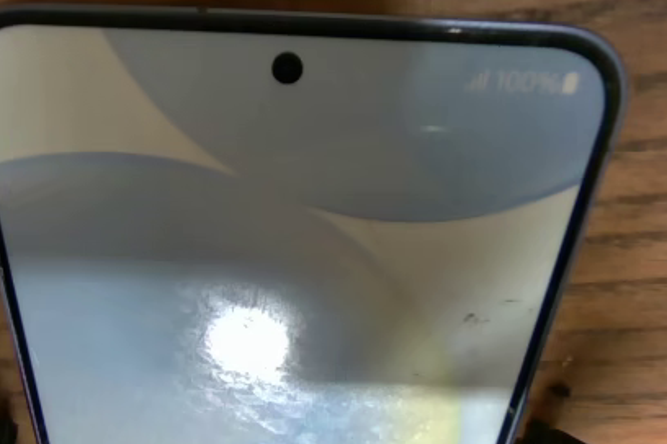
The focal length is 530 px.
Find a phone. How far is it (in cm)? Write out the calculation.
Pixel: (286, 186)
Opposite edges: (0, 280), (563, 280)
Size in the image = 563 - 0 = 563 px
True size: about 7.6 cm
Distance from the camera = focal length * true size / size in the image = 530 * 7.6 / 563 = 7.2 cm
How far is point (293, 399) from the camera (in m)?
0.081
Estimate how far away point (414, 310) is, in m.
0.074
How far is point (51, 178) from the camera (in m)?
0.064
